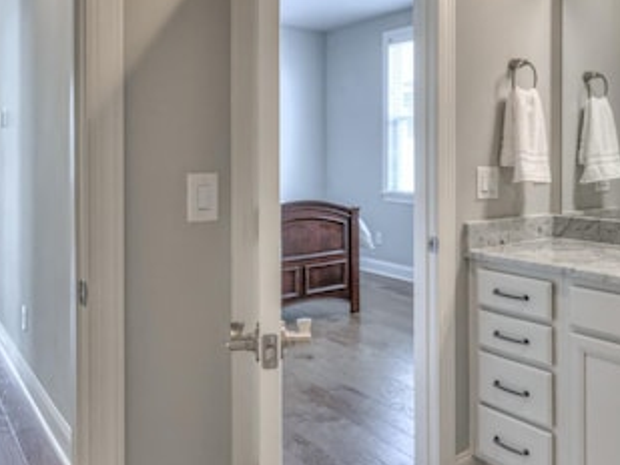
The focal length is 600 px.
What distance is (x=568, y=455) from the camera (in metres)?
1.95

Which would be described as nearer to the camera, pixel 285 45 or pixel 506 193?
pixel 506 193

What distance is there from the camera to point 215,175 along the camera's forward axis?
1679 mm

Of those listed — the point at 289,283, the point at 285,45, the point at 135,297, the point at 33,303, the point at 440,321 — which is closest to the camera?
the point at 135,297

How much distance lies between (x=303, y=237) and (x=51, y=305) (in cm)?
199

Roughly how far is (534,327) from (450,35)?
1076 millimetres

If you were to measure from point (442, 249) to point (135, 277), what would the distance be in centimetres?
109

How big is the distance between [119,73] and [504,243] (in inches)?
61.4

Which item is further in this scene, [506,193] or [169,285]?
[506,193]

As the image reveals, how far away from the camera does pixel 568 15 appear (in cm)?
237

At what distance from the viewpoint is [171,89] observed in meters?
1.58

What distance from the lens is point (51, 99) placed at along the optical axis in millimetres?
2700

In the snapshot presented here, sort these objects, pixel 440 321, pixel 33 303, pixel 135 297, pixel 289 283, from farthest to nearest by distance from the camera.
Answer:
pixel 289 283 > pixel 33 303 > pixel 440 321 > pixel 135 297

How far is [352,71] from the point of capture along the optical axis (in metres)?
6.46

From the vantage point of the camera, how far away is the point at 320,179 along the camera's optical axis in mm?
6968

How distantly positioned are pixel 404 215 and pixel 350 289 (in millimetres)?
1442

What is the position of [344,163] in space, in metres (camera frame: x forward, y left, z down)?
(6.69, -0.40, -0.79)

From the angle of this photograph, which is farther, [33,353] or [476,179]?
[33,353]

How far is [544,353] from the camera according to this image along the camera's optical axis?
6.55 feet

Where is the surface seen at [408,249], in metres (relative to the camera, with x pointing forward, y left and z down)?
(5.89, -0.99, 0.15)

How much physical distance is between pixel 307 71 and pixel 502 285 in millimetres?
5136

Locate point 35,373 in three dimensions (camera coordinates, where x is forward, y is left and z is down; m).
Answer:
(3.22, 1.33, 0.67)

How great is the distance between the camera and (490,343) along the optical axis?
7.22 feet
